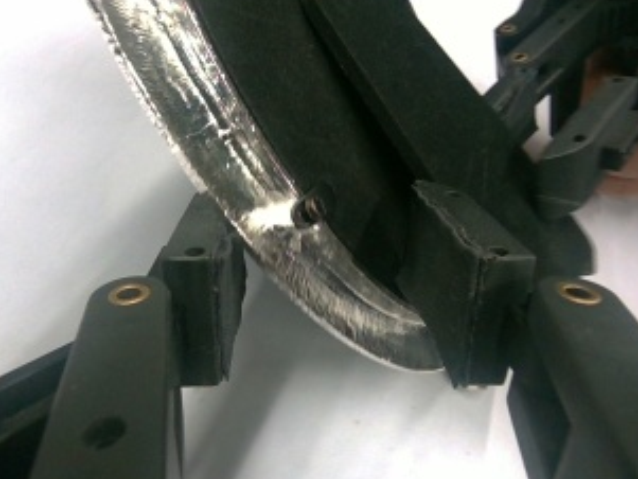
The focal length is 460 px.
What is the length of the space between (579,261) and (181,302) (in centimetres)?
14.6

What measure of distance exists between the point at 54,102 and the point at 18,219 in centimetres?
4.7

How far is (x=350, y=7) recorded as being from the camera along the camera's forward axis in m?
0.10

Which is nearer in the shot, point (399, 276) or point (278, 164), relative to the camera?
point (278, 164)

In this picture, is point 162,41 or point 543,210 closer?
point 162,41

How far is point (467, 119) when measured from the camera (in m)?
0.14

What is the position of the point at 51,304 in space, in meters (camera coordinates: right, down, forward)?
(-0.066, 0.016, 0.110)

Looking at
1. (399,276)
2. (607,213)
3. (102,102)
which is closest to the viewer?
(399,276)

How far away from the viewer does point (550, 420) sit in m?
0.07

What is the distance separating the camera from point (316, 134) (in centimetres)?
9.9

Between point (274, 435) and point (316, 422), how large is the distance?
0.49 inches

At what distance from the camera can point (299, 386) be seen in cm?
12.5

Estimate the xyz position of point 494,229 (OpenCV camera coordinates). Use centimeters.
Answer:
(3.3, -0.2, 8.8)

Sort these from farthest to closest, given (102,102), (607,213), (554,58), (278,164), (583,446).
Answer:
1. (607,213)
2. (554,58)
3. (102,102)
4. (278,164)
5. (583,446)

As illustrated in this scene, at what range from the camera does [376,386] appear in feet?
0.44

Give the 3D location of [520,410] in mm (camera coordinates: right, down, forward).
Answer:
(34, 29, 79)

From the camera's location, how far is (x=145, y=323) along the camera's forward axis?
2.61 inches

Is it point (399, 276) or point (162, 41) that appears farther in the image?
point (399, 276)

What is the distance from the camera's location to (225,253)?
0.08 m

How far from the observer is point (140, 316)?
68 mm

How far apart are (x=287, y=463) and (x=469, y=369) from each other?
5.4cm

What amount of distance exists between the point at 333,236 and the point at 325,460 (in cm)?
5.9

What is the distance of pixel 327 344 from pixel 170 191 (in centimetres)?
6.8
